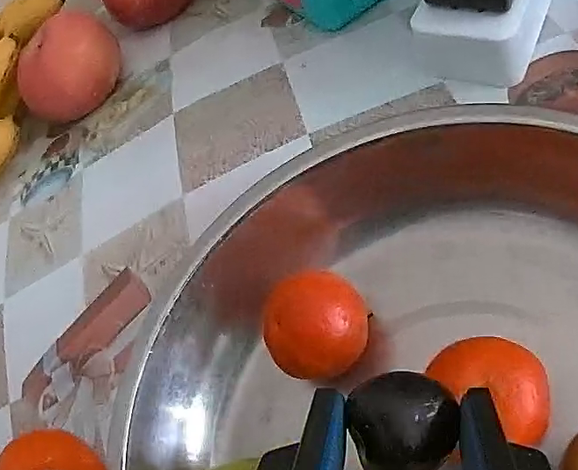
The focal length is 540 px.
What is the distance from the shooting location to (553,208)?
17.1 cm

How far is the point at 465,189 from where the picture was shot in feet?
0.61

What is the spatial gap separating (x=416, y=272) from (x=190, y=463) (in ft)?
0.36

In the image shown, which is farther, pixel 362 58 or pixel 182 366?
pixel 362 58

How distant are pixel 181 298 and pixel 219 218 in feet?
0.11

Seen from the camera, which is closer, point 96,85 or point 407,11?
point 407,11

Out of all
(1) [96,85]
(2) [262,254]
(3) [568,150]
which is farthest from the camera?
(1) [96,85]

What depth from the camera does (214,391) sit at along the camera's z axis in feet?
0.64

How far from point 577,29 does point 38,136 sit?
1.145 feet

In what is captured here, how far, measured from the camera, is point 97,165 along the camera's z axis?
0.30m

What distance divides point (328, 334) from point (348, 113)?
0.12 metres

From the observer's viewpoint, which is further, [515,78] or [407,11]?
[407,11]

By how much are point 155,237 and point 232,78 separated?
97 millimetres

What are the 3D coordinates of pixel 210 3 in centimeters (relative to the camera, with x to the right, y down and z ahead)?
(-5.9, -15.9, 34.8)

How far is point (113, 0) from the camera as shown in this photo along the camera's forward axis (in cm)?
33.1

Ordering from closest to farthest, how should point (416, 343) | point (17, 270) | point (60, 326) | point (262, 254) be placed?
point (416, 343), point (262, 254), point (60, 326), point (17, 270)

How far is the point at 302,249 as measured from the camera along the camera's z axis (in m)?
0.20

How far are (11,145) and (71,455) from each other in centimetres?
28.2

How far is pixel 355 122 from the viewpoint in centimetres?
23.7

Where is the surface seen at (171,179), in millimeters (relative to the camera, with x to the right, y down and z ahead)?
(-59, -28, 267)

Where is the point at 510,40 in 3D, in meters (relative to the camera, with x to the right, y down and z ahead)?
(0.086, -0.080, 0.195)

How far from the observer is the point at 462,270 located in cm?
18.4

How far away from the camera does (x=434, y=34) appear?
0.21m
